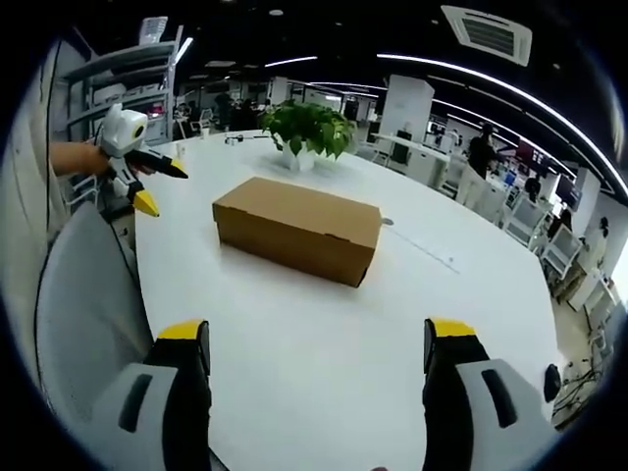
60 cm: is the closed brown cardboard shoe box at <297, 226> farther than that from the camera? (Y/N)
N
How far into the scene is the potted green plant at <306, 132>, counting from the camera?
69.3 cm or so.
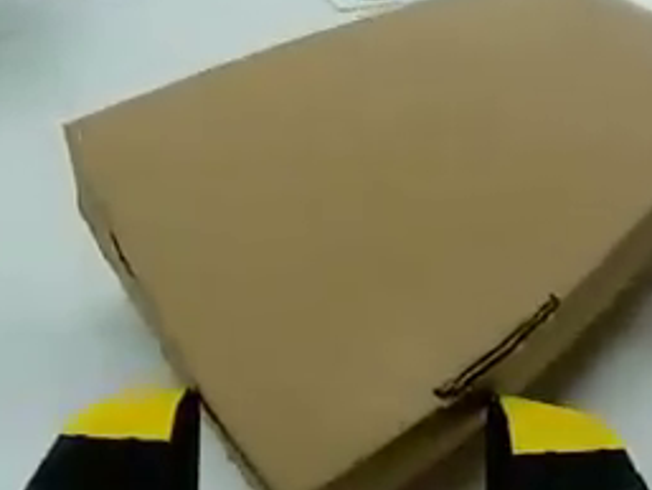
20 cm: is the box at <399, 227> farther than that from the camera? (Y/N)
N
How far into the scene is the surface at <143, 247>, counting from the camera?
13.3 cm or so.
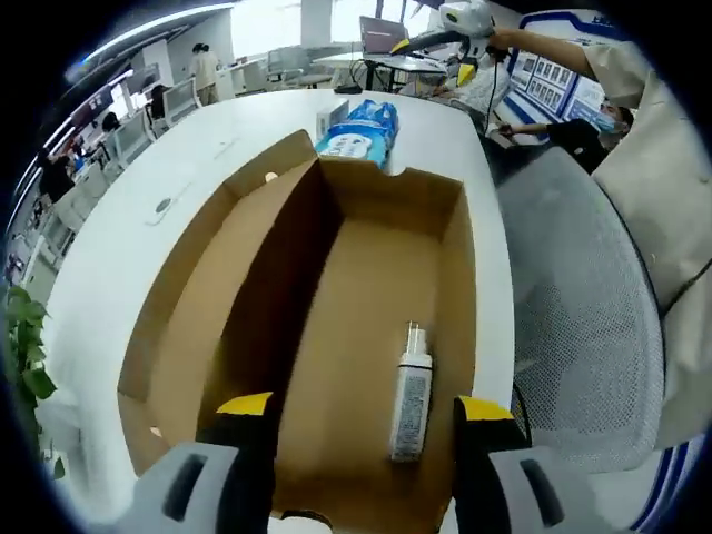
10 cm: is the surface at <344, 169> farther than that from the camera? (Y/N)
Y
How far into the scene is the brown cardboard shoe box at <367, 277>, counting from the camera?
24.7 cm or so.
